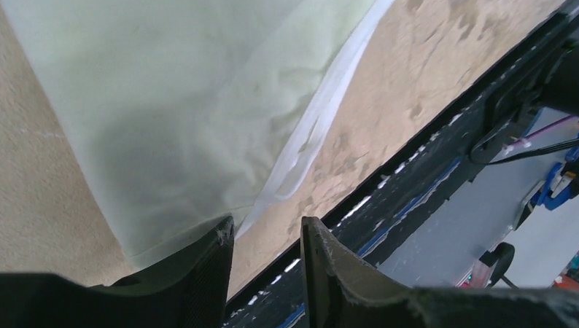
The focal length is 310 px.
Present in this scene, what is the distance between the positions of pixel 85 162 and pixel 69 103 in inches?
0.84

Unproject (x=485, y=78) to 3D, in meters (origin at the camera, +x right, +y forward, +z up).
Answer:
(0.178, 0.282, 0.078)

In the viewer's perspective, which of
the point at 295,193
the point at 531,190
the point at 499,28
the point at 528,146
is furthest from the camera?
the point at 531,190

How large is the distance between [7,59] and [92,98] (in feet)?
0.070

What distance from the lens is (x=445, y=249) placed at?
44.9 centimetres

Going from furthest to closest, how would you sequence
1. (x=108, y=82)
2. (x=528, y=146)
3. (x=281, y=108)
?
(x=528, y=146) → (x=281, y=108) → (x=108, y=82)

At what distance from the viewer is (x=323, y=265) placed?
93 mm

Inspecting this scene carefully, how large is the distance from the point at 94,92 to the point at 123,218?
0.053 metres

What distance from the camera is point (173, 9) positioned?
100mm

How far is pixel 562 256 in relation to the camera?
192.5 cm

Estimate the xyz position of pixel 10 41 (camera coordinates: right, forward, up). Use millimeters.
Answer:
(-73, 82, 32)

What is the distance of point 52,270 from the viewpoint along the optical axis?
4.68 inches

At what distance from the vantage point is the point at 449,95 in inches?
9.61

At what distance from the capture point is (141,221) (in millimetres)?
132

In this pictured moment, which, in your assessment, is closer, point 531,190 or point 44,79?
point 44,79

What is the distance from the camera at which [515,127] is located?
0.341 meters

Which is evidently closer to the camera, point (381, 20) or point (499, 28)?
point (381, 20)

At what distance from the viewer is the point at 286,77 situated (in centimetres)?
14.1

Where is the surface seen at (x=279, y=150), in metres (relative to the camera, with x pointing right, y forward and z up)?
(-0.005, 0.160, 0.007)

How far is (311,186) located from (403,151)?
0.097m

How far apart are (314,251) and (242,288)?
4.43 inches

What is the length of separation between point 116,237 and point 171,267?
57 mm
